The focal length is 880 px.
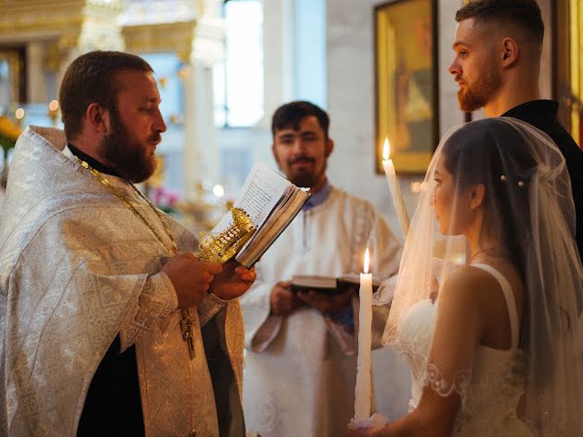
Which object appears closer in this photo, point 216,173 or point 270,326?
point 270,326

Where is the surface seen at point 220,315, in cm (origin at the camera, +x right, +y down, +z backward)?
(-23, 31, -285)

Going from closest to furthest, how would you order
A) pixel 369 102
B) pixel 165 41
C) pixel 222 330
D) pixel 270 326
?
1. pixel 222 330
2. pixel 270 326
3. pixel 369 102
4. pixel 165 41

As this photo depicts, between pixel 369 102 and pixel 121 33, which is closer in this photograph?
pixel 369 102

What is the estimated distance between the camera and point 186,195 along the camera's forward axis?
37.6ft

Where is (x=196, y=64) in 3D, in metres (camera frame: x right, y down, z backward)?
(-1.24, -2.02, -11.52)

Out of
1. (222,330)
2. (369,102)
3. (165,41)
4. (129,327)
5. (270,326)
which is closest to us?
(129,327)

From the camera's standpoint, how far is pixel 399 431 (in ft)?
6.80

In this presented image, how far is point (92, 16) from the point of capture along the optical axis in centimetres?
1086

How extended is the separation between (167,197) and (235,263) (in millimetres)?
8574

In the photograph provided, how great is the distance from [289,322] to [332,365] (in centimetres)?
27

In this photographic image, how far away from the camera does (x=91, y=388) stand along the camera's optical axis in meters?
2.47

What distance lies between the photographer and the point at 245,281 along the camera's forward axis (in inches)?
103

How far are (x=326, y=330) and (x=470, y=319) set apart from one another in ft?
6.56

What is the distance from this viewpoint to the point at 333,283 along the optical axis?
11.6 feet

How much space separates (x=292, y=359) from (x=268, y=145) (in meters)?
7.79

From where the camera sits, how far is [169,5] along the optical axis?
11766 millimetres

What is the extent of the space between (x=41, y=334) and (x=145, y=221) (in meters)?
0.51

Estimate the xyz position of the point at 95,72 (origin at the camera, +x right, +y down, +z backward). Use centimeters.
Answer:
(-59, -44, -264)

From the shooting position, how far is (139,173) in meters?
2.71

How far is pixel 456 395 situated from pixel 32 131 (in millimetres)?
1511

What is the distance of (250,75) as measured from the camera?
13380mm
